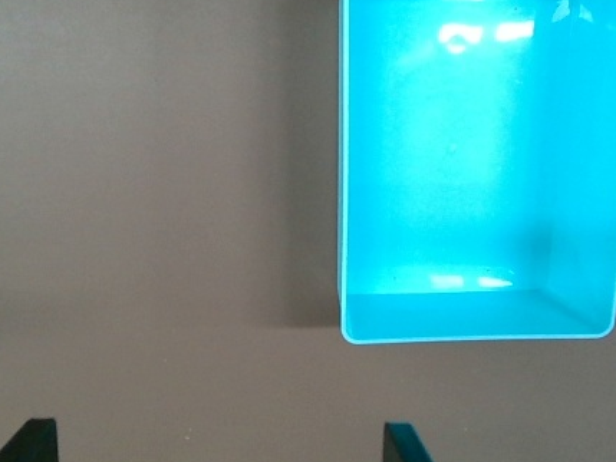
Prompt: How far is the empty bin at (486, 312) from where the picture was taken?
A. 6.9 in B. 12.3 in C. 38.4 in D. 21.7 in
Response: D. 21.7 in

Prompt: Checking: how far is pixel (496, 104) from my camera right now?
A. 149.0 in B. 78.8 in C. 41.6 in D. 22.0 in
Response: D. 22.0 in

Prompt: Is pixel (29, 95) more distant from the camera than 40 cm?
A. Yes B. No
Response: A. Yes

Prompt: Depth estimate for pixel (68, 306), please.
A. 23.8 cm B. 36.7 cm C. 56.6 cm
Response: C. 56.6 cm

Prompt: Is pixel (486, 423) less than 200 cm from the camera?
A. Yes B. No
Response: A. Yes

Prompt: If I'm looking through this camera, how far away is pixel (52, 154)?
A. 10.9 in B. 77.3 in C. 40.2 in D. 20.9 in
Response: D. 20.9 in

